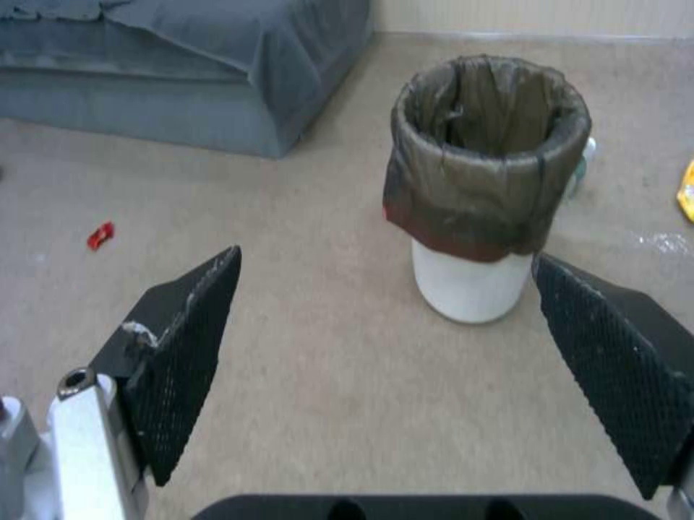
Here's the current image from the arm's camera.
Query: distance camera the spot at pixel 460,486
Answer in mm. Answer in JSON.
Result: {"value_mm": 457}
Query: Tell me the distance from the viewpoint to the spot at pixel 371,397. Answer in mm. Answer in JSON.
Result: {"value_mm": 545}
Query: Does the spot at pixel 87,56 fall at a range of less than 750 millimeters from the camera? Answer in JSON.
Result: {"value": false}
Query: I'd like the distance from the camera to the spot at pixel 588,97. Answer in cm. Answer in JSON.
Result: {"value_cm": 98.6}
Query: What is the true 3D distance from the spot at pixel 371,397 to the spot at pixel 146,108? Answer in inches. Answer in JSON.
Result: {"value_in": 38.8}
